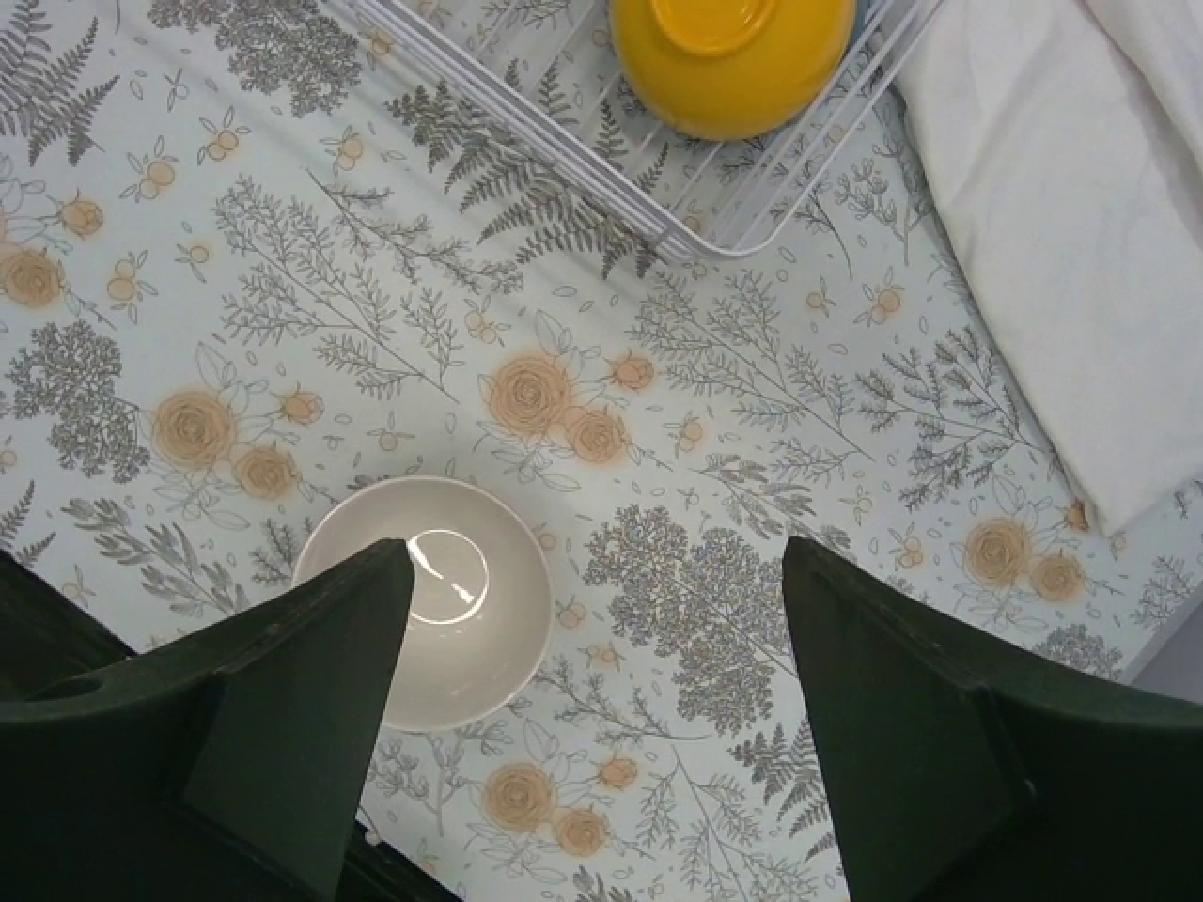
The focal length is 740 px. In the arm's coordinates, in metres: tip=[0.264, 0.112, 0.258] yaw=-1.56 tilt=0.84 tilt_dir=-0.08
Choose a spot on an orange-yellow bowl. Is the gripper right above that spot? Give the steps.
Orange-yellow bowl: pixel (734, 57)
Going straight down, the gripper lands at: (556, 478)
Offset right in the image ~ 0.070 m
Offset up in the image ~ 0.178 m
Image right, in the arm's axes = (cos(yaw), sin(yaw)) = (cos(-1.56), sin(-1.56)) = (0.011, -1.000)
Image up, in the arm's axes = (-sin(yaw), cos(yaw)) = (1.000, 0.011)
Move = offset right * image right + offset up * image up = 0.070 * (0.011, -1.000) + 0.178 * (1.000, 0.011) = (0.179, -0.068) m
Goal = tip + move = (0.264, 0.112) + (0.179, -0.068) = (0.443, 0.044) m
Length of the move = sqrt(0.179**2 + (-0.068)**2) = 0.191 m
Lined up (within 0.02 m)? 0.191 >= 0.02, so no
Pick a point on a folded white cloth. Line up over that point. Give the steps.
Folded white cloth: pixel (1072, 226)
Going straight down, the gripper lands at: (556, 478)
Offset right in the image ~ 0.276 m
Offset up in the image ~ 0.136 m
Image right, in the arm's axes = (cos(yaw), sin(yaw)) = (cos(-1.56), sin(-1.56)) = (0.011, -1.000)
Image up, in the arm's axes = (-sin(yaw), cos(yaw)) = (1.000, 0.011)
Move = offset right * image right + offset up * image up = 0.276 * (0.011, -1.000) + 0.136 * (1.000, 0.011) = (0.139, -0.275) m
Goal = tip + move = (0.264, 0.112) + (0.139, -0.275) = (0.403, -0.163) m
Length of the move = sqrt(0.139**2 + (-0.275)**2) = 0.308 m
Already lined up (within 0.02 m)? 0.308 >= 0.02, so no
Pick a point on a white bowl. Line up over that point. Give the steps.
White bowl: pixel (429, 598)
Going straight down, the gripper lands at: (556, 478)
Offset right in the image ~ -0.067 m
Offset up in the image ~ -0.062 m
Image right, in the arm's axes = (cos(yaw), sin(yaw)) = (cos(-1.56), sin(-1.56)) = (0.011, -1.000)
Image up, in the arm's axes = (-sin(yaw), cos(yaw)) = (1.000, 0.011)
Move = offset right * image right + offset up * image up = -0.067 * (0.011, -1.000) + (-0.062) * (1.000, 0.011) = (-0.063, 0.066) m
Goal = tip + move = (0.264, 0.112) + (-0.063, 0.066) = (0.201, 0.178) m
Length of the move = sqrt((-0.063)**2 + 0.066**2) = 0.091 m
Already lined up (within 0.02 m)? 0.091 >= 0.02, so no
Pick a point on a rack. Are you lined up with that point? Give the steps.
Rack: pixel (564, 170)
Going straight down, the gripper lands at: (556, 478)
Offset right in the image ~ 0.005 m
Offset up in the image ~ 0.161 m
Image right, in the arm's axes = (cos(yaw), sin(yaw)) = (cos(-1.56), sin(-1.56)) = (0.011, -1.000)
Image up, in the arm's axes = (-sin(yaw), cos(yaw)) = (1.000, 0.011)
Move = offset right * image right + offset up * image up = 0.005 * (0.011, -1.000) + 0.161 * (1.000, 0.011) = (0.161, -0.003) m
Goal = tip + move = (0.264, 0.112) + (0.161, -0.003) = (0.425, 0.109) m
Length of the move = sqrt(0.161**2 + (-0.003)**2) = 0.161 m
Lined up (within 0.02 m)? 0.161 >= 0.02, so no
